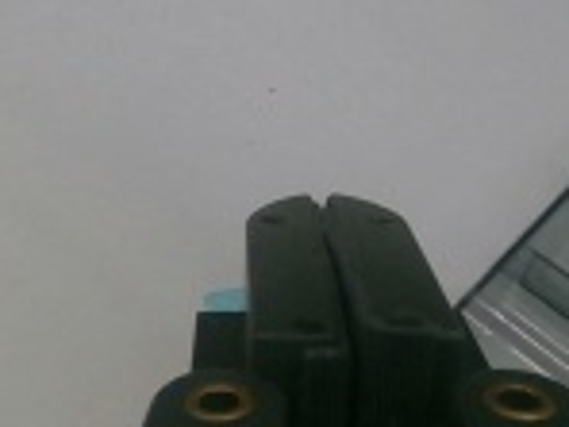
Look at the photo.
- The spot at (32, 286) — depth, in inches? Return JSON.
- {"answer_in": 9.5}
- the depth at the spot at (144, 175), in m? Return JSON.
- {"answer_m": 0.267}
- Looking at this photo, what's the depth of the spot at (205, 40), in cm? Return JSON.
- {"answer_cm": 30.3}
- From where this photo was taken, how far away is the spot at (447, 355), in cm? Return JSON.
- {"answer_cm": 7.7}
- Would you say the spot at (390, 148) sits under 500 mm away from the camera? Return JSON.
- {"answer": true}
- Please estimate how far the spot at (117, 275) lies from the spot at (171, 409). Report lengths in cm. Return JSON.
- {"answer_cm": 17.9}
